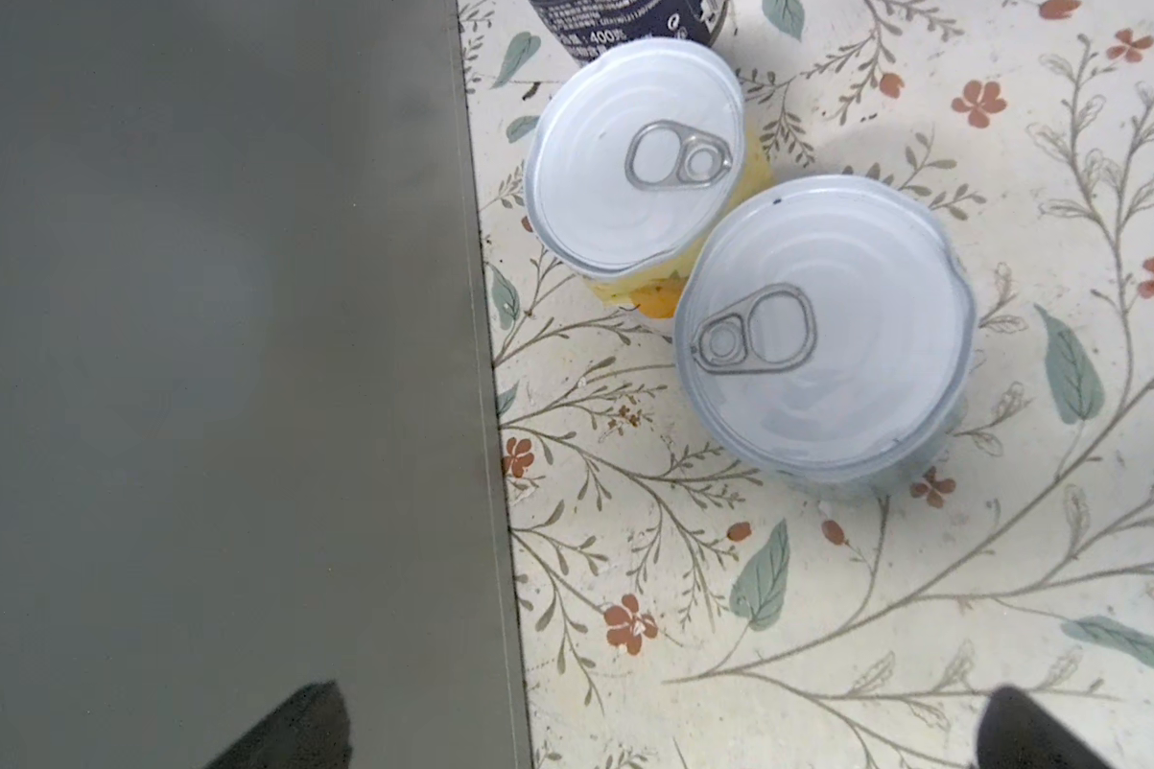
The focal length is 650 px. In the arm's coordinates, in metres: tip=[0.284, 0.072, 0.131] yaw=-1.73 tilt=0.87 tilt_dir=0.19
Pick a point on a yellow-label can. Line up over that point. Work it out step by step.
Yellow-label can: at (635, 152)
Where the gripper would land: (802, 655)
Gap right in the picture ≈ -0.029 m
Gap up in the picture ≈ 0.138 m
Picture right, in the arm's axes = (cos(yaw), sin(yaw)) = (cos(-1.73), sin(-1.73)) = (-0.159, -0.987)
Picture up, in the arm's axes = (-sin(yaw), cos(yaw)) = (0.987, -0.159)
Move = gap right × picture right + gap up × picture up = -0.029 × (-0.159, -0.987) + 0.138 × (0.987, -0.159) = (0.141, 0.007) m
Goal = tip + move = (0.284, 0.072) + (0.141, 0.007) = (0.425, 0.079) m
Distance to move = √(0.141² + 0.007²) = 0.141 m
Lined up before moving (within 0.02 m)? 0.141 ≥ 0.02, so no
